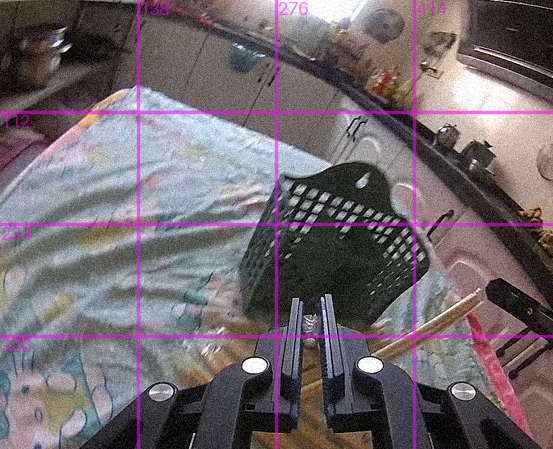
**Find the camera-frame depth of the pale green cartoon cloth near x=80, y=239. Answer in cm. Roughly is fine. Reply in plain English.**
About 25 centimeters from the camera.

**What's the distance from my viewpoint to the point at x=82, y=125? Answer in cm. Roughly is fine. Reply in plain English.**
It's about 41 centimeters away.

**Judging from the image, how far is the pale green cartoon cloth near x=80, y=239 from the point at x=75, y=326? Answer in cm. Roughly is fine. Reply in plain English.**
That's roughly 10 centimeters.

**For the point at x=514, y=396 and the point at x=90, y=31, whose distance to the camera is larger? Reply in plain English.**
It would be the point at x=90, y=31.

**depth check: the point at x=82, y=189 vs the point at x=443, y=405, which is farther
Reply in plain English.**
My answer is the point at x=82, y=189.

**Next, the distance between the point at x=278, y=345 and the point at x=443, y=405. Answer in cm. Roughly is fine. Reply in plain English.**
My estimate is 5 centimeters.

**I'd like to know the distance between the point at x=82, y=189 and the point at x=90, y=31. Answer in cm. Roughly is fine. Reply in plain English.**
Somewhere around 158 centimeters.

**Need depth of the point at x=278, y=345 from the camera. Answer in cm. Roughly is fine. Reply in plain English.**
Close to 9 centimeters.

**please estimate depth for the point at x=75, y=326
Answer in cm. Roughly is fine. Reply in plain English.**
I'd estimate 19 centimeters.

